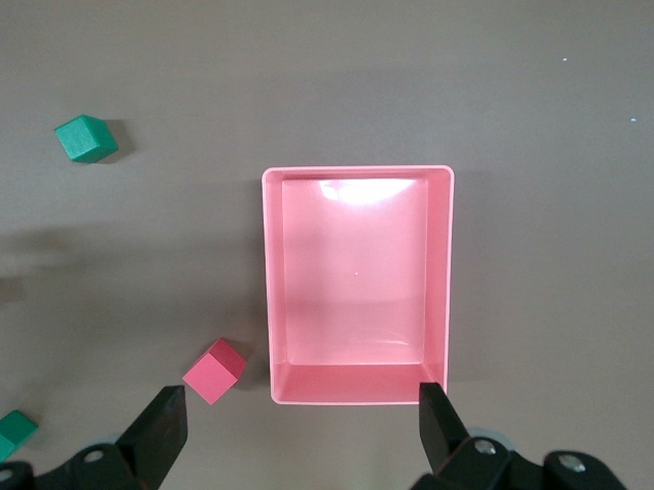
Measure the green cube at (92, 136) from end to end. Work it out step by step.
Physical size ≈ 6.4 cm
Edge pixels: (66, 150), (107, 128)
Size in the image = sqrt((107 - 66)^2 + (150 - 128)^2) = 47 px
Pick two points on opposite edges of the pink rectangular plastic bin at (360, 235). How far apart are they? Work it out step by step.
Physical size ≈ 24.2 cm
Edge pixels: (267, 285), (449, 285)
Size in the image = 449 - 267 = 182 px
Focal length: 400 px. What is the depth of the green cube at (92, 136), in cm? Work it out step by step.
Depth = focal length * physical size / size in the image = 400 * 6.4 / 47 = 54.5 cm
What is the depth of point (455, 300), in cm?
61.5
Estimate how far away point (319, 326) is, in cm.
62.8
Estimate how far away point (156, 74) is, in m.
0.575
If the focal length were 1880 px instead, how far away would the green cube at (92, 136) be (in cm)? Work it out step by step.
Depth = focal length * physical size / size in the image = 1880 * 6.4 / 47 = 256.0 cm
